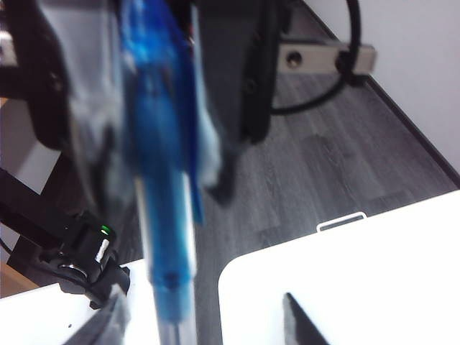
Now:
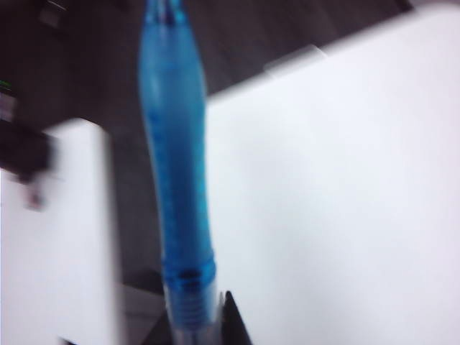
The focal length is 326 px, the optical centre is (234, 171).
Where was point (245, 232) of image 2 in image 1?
out of view
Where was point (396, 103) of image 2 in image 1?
[440, 273]
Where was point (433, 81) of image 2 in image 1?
out of view
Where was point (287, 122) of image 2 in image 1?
[335, 275]
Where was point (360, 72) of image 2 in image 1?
[403, 237]
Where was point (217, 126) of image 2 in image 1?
[268, 269]
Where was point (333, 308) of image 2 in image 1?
out of view
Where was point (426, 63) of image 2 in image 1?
out of view
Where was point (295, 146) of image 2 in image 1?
[341, 302]
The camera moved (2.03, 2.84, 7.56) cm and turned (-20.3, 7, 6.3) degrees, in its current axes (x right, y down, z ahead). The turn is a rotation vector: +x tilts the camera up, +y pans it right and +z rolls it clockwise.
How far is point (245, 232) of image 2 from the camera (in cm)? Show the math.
Same point in image 1: out of view, so can't triangulate
Depth ≈ 41.7 cm
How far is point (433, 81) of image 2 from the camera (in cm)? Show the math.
Same point in image 1: out of view, so can't triangulate
Depth ≈ 43.1 cm
